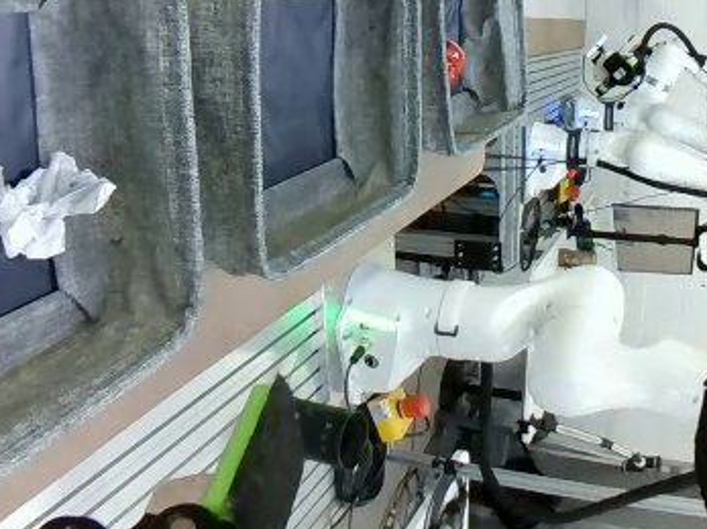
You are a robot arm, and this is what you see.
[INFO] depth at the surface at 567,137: 2114mm.
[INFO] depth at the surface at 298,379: 996mm.
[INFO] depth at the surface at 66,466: 444mm.
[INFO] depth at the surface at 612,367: 911mm.
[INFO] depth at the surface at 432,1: 727mm.
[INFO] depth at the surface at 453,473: 1340mm.
